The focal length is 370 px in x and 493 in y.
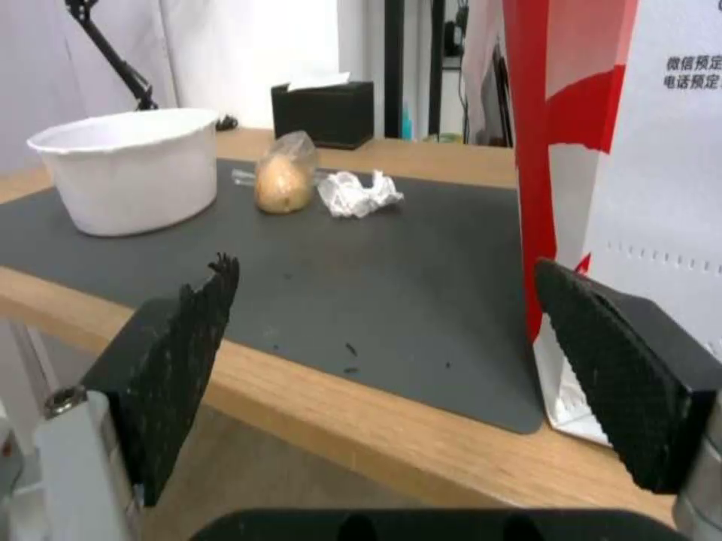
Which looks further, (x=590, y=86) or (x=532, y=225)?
(x=532, y=225)

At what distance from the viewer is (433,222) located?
47.3 centimetres

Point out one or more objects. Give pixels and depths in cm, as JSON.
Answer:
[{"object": "mat", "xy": [422, 301], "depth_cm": 34.8}]

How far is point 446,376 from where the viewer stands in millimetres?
274

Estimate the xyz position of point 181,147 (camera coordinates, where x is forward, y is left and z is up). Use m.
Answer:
(0.462, 0.230, 0.116)

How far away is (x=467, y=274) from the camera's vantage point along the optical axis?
378 mm

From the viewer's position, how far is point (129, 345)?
0.082m

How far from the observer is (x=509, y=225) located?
463 millimetres

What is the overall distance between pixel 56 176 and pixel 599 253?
0.545 metres

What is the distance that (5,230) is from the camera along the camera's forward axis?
19.12 inches

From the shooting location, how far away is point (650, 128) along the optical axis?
171 millimetres

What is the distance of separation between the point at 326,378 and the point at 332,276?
0.389 ft

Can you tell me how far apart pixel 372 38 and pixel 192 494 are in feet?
3.739

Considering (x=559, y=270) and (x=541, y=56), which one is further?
(x=541, y=56)

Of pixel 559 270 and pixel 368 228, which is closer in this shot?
pixel 559 270

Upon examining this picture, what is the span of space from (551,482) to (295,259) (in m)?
0.293

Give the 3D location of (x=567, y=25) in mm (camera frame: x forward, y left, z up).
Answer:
(192, -109, 97)

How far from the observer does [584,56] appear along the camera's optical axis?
0.611 feet
